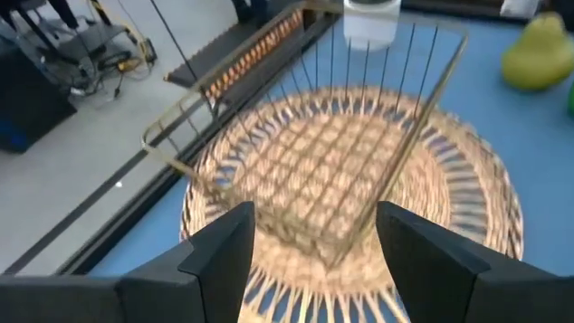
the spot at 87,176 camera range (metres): 1.683
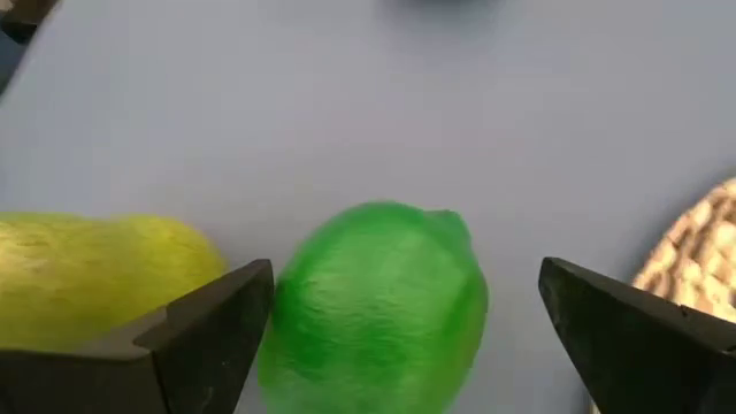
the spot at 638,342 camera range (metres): 0.072
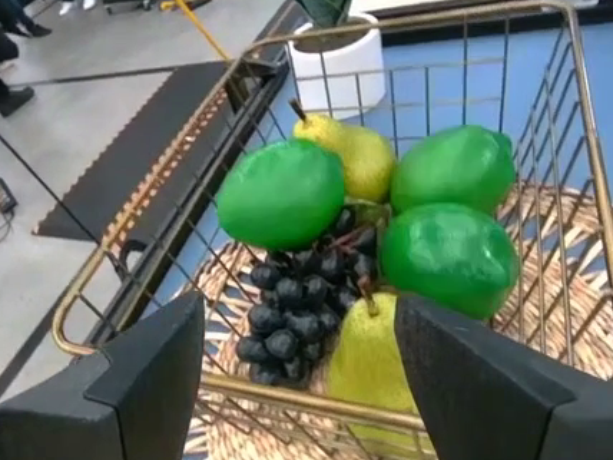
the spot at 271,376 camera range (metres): 0.274
